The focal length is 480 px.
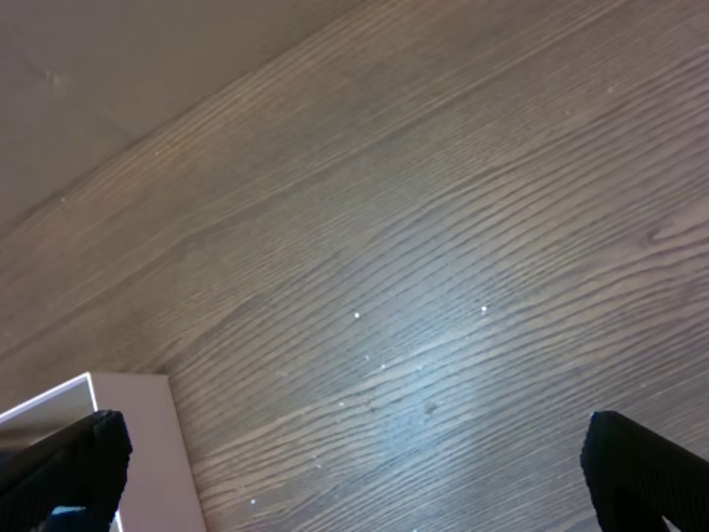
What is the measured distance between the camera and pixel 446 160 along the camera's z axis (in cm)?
46.2

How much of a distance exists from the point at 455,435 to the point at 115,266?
1.335 ft

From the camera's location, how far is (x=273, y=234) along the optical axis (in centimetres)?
49.4

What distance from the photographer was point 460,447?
396mm

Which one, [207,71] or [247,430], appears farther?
[207,71]

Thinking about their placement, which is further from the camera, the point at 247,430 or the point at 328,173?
the point at 328,173

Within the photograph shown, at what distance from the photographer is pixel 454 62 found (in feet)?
1.60

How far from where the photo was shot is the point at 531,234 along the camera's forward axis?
0.42 metres

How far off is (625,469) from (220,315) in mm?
446

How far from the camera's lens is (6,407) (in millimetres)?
535

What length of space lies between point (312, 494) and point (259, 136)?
1.205ft

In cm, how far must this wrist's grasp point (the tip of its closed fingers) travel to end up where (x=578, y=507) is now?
35.1

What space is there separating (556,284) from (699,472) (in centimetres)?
36.2

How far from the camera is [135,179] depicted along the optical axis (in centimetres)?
56.3

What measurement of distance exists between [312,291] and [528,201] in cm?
21.6

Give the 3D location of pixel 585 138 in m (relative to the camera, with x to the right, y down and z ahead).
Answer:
(0.208, -0.115, 0.431)

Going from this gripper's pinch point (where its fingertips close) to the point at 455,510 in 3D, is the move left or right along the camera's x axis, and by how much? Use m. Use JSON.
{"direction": "right", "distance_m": 0.083}

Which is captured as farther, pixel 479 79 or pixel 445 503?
pixel 479 79

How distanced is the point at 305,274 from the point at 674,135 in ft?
1.15

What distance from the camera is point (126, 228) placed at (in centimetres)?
54.9

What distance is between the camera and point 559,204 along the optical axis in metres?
0.42

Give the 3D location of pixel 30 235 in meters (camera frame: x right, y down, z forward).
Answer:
(-0.405, -0.038, 0.588)

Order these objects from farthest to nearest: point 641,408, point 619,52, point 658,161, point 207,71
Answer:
1. point 207,71
2. point 619,52
3. point 658,161
4. point 641,408

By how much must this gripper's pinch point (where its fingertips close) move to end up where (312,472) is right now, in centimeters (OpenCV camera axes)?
(-3.6, 14.8, 32.9)

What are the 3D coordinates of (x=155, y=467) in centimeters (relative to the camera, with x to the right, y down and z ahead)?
(-17.2, 17.5, 41.1)

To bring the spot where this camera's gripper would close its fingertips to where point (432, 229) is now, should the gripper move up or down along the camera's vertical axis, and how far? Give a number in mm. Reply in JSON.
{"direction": "up", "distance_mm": 68}

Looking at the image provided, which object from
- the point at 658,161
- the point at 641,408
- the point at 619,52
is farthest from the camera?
the point at 619,52
